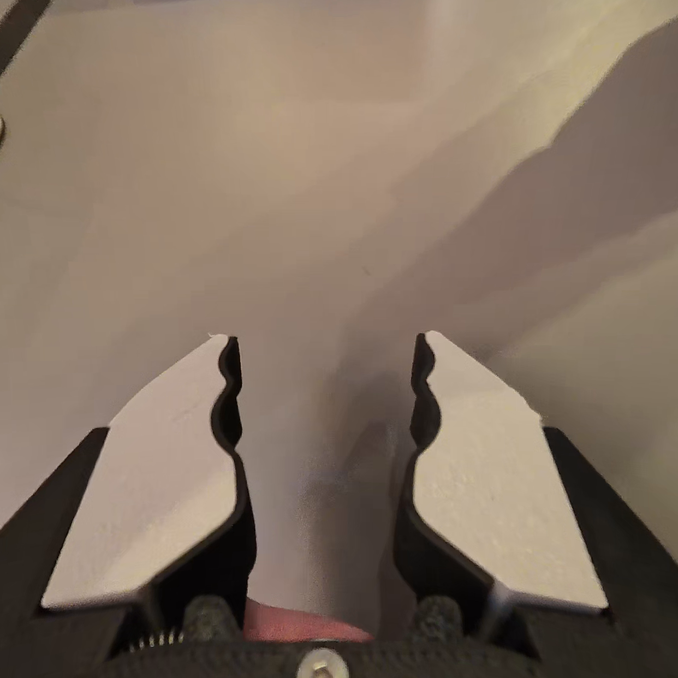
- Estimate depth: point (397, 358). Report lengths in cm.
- It's roughly 16.9 cm from the lens.
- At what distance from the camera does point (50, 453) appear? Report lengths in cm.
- The depth is 18.8 cm.
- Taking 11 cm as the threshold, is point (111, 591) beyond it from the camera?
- No
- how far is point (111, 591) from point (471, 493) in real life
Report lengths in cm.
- Around 5.8 cm, point to point.
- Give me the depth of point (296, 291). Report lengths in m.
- Maybe 0.193 m.
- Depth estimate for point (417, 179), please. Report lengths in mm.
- Estimated at 202 mm.
